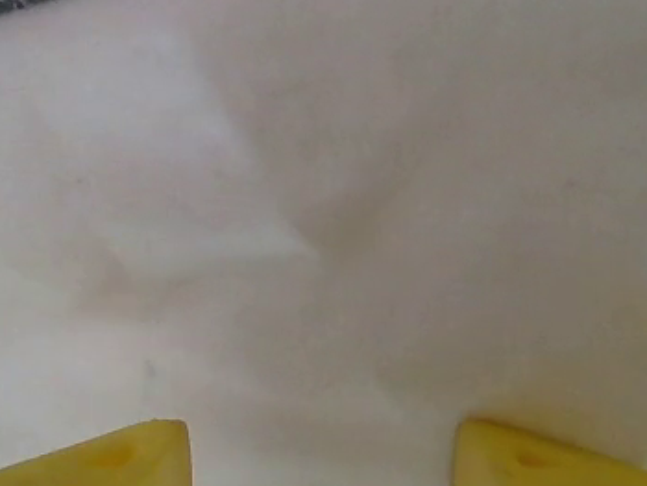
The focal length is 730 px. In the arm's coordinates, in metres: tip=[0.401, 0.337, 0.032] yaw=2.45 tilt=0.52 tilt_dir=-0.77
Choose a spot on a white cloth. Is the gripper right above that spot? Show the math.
White cloth: pixel (549, 165)
Going straight down, the gripper lands at: (358, 410)
Error right in the picture ≈ 0.022 m
Error up in the picture ≈ 0.041 m
Picture right, in the arm's axes = (cos(yaw), sin(yaw)) = (cos(2.45), sin(2.45)) = (-0.770, 0.638)
Picture up, in the arm's axes = (-sin(yaw), cos(yaw)) = (-0.638, -0.770)
Move = error right × picture right + error up × picture up = 0.022 × (-0.770, 0.638) + 0.041 × (-0.638, -0.770) = (-0.043, -0.018) m
New position = tip + move = (0.401, 0.337) + (-0.043, -0.018) = (0.358, 0.319) m
Length of the move = √((-0.043)² + (-0.018)²) = 0.047 m
Lined up (within 0.02 m)? 0.047 ≥ 0.02, so no
